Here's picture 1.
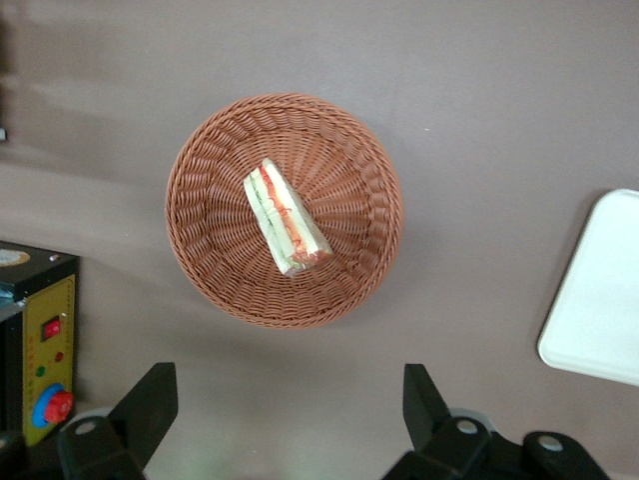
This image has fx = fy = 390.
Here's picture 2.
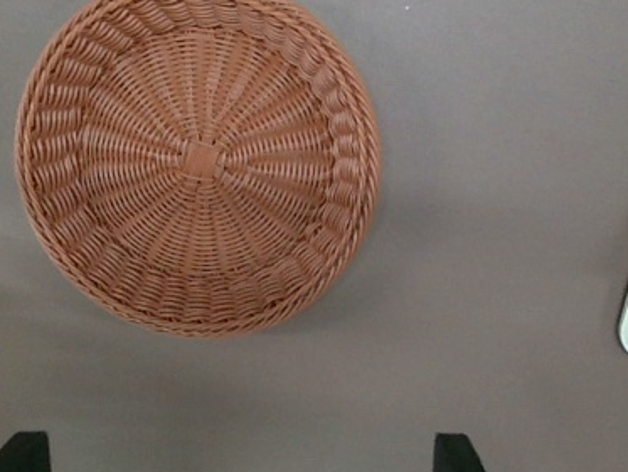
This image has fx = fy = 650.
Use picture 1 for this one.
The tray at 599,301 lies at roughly 54.4 centimeters from the camera.
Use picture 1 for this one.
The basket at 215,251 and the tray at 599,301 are 54.5 centimeters apart.
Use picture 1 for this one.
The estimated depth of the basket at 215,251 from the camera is 53.4 centimeters.
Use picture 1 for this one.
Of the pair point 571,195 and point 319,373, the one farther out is point 319,373.
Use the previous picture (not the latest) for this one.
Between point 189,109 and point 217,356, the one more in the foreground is point 189,109.
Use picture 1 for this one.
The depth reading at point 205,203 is 52.0 centimeters.
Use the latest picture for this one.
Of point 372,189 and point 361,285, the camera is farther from point 361,285.
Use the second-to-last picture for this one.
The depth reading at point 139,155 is 51.6 centimeters.
